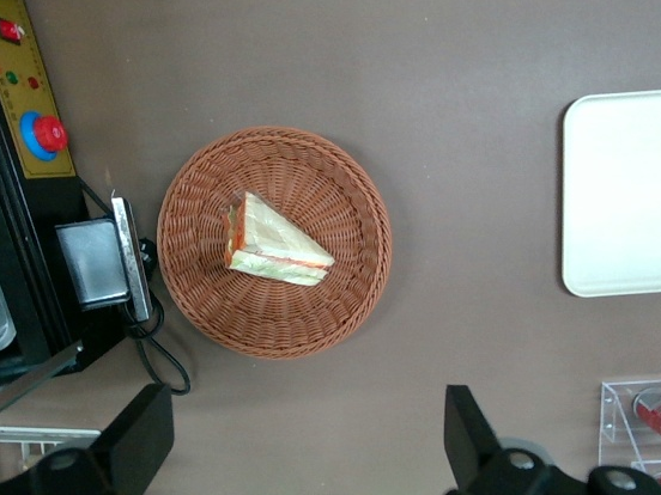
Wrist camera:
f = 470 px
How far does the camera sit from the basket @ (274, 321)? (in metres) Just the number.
0.633

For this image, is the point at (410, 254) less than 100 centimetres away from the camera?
yes

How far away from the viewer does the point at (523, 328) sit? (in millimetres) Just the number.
638

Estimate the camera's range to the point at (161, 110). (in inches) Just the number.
23.9

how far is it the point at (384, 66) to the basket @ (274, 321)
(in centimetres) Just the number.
36.3

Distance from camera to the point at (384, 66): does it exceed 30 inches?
no

